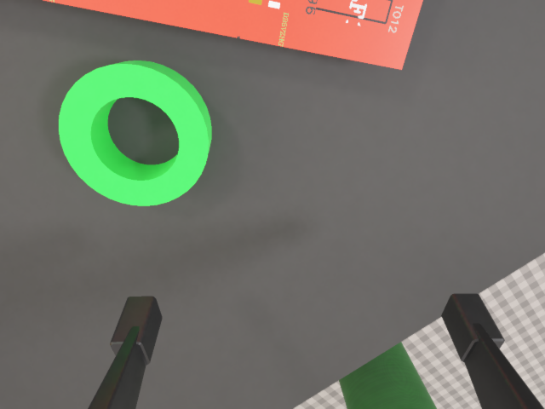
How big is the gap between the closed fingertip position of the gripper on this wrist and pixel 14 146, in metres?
0.135

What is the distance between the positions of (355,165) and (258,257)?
6.7cm

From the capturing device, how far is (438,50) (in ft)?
0.487

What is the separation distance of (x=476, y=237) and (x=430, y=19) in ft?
0.370

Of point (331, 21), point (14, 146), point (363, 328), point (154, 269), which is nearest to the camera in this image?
point (331, 21)

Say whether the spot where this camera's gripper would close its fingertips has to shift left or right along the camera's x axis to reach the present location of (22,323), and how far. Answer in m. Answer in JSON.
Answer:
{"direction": "left", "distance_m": 0.142}

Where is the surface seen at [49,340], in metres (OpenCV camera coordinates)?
(-0.121, 0.074, 0.195)

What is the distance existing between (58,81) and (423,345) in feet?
3.960

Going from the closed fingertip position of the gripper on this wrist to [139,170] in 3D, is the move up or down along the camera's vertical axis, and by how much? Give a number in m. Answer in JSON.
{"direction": "up", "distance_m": 0.050}

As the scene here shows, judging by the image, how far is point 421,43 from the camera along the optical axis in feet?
0.482

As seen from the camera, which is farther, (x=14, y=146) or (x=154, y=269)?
(x=154, y=269)

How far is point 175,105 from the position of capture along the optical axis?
0.130 m

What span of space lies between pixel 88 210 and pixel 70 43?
0.071 m

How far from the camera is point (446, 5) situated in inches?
5.57

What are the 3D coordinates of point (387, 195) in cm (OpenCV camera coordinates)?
(5.6, -0.4, 17.5)

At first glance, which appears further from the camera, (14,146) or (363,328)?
(363,328)

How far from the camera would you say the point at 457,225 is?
18.6cm

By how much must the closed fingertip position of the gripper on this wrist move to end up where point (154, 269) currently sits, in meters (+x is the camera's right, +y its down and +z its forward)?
(-0.070, -0.003, 0.056)

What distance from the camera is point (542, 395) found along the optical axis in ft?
4.140

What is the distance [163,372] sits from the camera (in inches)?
8.38

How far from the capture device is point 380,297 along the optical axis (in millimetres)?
203

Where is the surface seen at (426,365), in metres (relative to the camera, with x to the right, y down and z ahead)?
(0.490, 0.515, 1.142)

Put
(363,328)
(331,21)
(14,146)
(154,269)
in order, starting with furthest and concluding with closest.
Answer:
(363,328), (154,269), (14,146), (331,21)

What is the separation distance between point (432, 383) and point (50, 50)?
54.14 inches

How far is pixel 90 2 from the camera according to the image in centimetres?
11.4

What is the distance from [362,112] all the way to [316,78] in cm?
2.5
